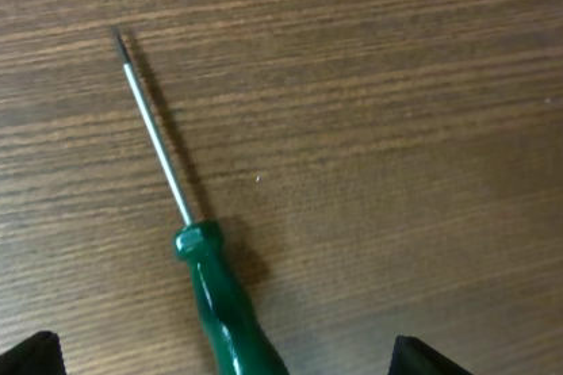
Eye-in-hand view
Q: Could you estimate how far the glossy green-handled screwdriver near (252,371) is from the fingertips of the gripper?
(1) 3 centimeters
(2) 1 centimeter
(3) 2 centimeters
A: 1
